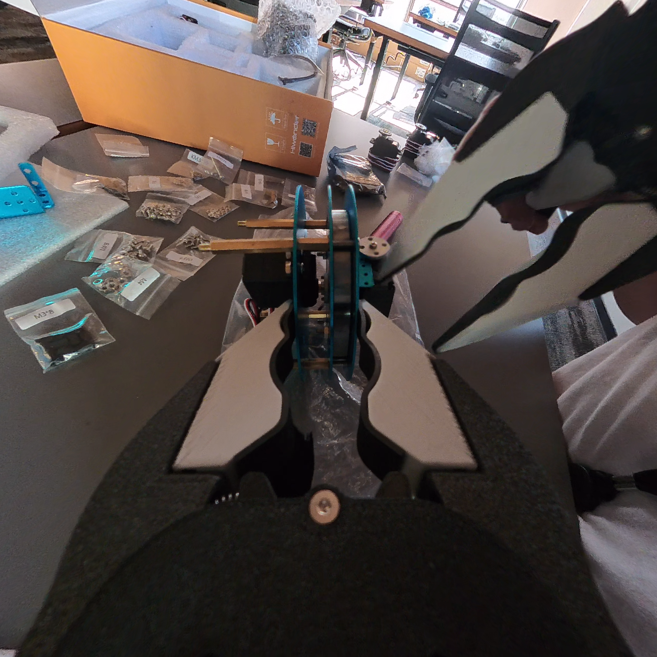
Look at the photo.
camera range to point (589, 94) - 109 mm
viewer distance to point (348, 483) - 174 mm
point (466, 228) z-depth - 410 mm
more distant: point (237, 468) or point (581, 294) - point (581, 294)
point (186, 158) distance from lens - 332 mm
